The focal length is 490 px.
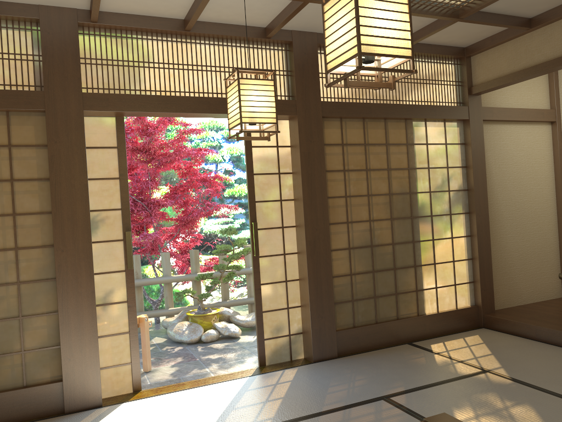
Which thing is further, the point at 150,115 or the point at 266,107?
the point at 150,115

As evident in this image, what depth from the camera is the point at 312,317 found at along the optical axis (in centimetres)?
438

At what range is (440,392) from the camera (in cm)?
350

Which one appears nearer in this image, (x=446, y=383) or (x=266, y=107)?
(x=266, y=107)

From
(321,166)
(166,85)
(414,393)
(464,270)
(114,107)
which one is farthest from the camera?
(464,270)

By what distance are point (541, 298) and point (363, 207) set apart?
8.67ft

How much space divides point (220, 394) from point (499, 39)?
419cm

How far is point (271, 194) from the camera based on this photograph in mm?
4477

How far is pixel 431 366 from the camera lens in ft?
13.3

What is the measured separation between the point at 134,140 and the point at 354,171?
3.07 meters

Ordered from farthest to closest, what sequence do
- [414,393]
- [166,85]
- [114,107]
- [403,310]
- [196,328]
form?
[196,328] > [403,310] > [166,85] > [114,107] > [414,393]

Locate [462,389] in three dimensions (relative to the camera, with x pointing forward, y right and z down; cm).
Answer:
(353, 131, 129)

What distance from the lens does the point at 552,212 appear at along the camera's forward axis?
19.0ft

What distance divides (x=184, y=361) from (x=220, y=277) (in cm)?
149

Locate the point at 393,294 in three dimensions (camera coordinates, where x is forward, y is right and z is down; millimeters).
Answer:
(4847, 1118, 828)

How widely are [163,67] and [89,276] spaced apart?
69.5 inches

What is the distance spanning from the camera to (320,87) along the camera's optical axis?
4478mm

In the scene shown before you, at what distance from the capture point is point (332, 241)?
4.60m

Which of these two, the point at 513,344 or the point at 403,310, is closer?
the point at 513,344

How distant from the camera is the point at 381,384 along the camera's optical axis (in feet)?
12.2

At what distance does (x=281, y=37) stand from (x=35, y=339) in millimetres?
3171

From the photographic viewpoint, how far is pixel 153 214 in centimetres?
679

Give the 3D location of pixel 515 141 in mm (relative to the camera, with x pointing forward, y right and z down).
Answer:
(5566, 2677, -794)
